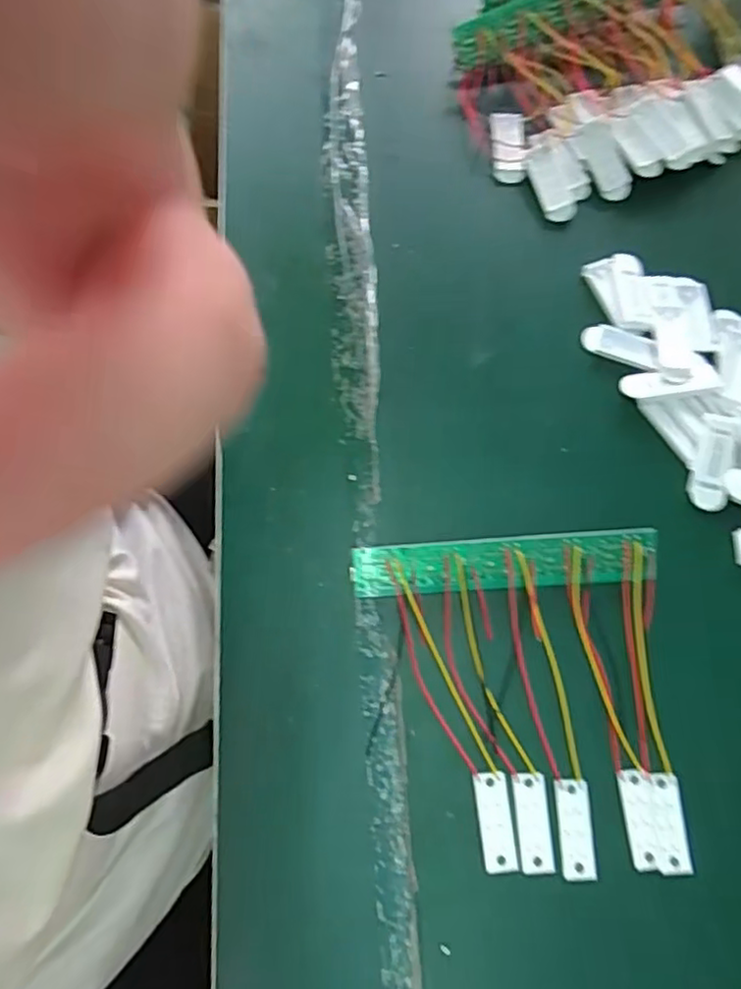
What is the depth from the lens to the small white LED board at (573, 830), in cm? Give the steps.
Edges: (570, 779), (580, 882)
Real size parallel to the image plane ~ 5.5 cm
Size in the image = sqrt((580 - 570)**2 + (882 - 779)**2) = 103 px
Focal length ~ 650 px
Distance = focal length * real size / size in the image = 650 * 5.5 / 103 = 34.7 cm
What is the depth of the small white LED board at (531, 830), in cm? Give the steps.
Edges: (526, 773), (539, 876)
Real size parallel to the image plane ~ 5.5 cm
Size in the image = sqrt((539 - 526)**2 + (876 - 773)**2) = 104 px
Distance = focal length * real size / size in the image = 650 * 5.5 / 104 = 34.4 cm
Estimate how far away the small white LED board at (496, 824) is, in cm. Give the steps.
Edges: (489, 772), (502, 875)
Real size parallel to the image plane ~ 5.5 cm
Size in the image = sqrt((502 - 489)**2 + (875 - 772)**2) = 104 px
Distance = focal length * real size / size in the image = 650 * 5.5 / 104 = 34.4 cm
